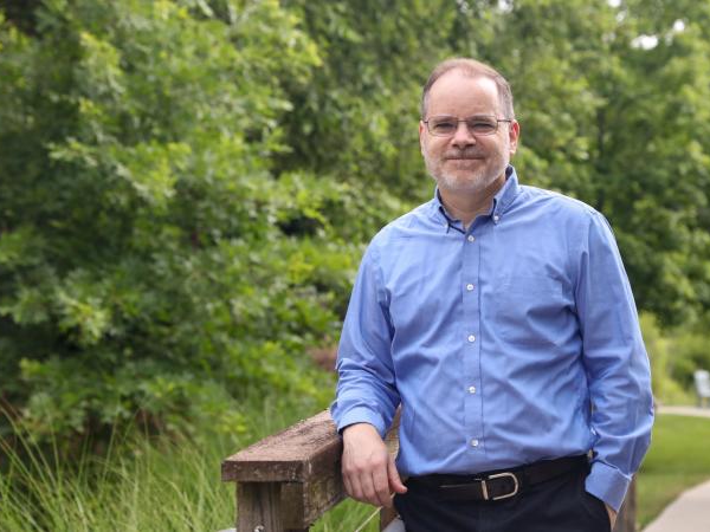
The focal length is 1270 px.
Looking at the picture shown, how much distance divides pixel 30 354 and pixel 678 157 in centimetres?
1234

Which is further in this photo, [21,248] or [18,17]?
[18,17]

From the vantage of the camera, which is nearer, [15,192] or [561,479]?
[561,479]

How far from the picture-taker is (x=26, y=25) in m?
9.88

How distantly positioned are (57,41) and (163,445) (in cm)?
281

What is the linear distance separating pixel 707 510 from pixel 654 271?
615cm

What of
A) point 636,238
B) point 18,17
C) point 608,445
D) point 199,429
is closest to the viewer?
point 608,445

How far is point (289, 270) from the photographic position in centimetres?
778

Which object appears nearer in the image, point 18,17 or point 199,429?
point 199,429

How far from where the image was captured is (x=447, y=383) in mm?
2948

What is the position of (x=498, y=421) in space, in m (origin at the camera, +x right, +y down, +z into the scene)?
(0.33, 0.35, 2.88)

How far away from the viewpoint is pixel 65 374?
7.58 meters

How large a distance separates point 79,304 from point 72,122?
5.12 feet

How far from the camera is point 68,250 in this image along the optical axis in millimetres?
7882

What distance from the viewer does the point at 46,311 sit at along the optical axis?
7.35 meters

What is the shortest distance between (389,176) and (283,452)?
8879 mm

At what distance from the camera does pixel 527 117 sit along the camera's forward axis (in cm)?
1334

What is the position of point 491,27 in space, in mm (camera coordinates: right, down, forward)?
(1412, -2464, 13070)

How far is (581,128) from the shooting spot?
18.2 meters

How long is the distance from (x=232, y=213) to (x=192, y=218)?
0.25m

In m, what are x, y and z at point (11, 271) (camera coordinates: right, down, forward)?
(-2.27, 0.04, 8.40)

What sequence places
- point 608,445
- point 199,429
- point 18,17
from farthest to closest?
point 18,17
point 199,429
point 608,445

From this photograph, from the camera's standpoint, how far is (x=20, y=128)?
8.29 m
